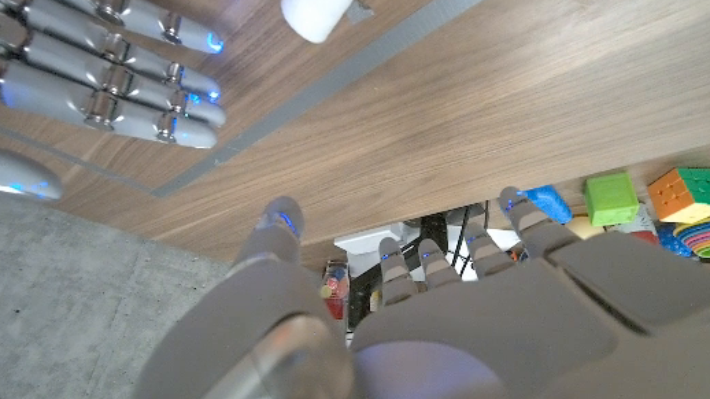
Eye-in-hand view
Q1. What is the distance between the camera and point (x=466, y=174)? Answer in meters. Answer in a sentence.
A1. The estimated depth of point (x=466, y=174) from the camera is 0.363 meters.

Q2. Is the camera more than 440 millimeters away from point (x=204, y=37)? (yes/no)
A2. no

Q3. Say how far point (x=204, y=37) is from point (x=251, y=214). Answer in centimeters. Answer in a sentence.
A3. The distance from point (x=204, y=37) to point (x=251, y=214) is 34.5 centimeters.

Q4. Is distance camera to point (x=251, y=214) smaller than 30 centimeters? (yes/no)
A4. no

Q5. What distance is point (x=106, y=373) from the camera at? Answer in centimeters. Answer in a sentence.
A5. Point (x=106, y=373) is at a depth of 58.5 centimeters.

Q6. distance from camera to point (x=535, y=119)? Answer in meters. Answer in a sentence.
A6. From the viewpoint of this photo, point (x=535, y=119) is 0.276 meters away.

